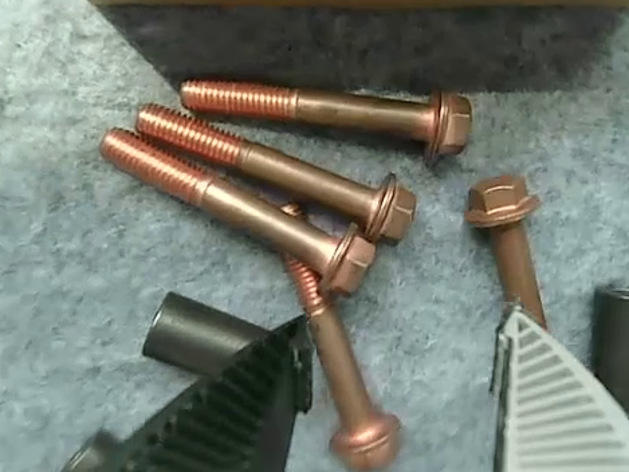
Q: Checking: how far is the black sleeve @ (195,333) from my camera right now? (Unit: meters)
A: 0.155 meters.
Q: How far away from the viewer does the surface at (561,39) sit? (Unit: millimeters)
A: 171 millimeters.
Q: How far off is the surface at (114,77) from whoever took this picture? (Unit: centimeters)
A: 16.2 centimeters.
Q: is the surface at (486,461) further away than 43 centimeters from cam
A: No.
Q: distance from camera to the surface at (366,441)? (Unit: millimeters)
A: 163 millimeters.
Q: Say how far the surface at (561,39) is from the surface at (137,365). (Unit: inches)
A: 5.9 inches.
